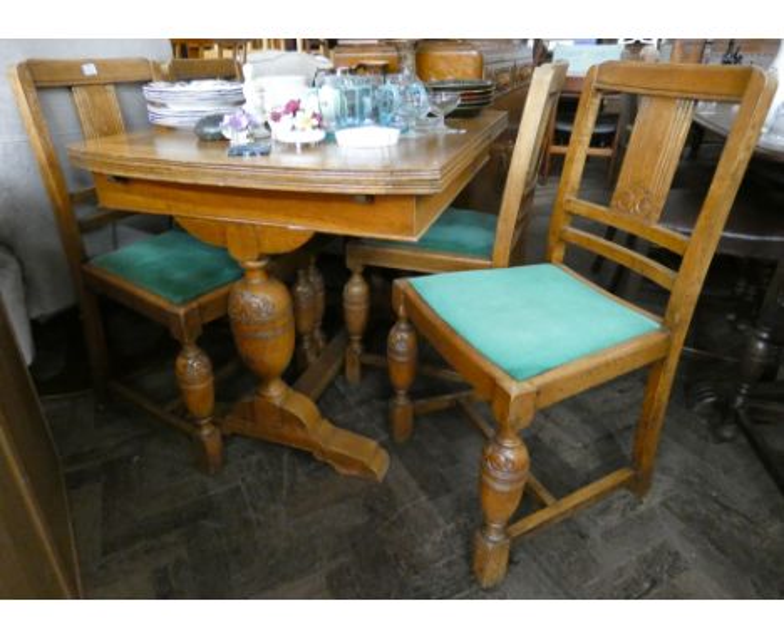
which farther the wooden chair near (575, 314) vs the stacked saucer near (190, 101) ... stacked saucer
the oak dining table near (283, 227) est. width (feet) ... 3
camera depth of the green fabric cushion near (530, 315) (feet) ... 5
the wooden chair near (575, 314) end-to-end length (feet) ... 4
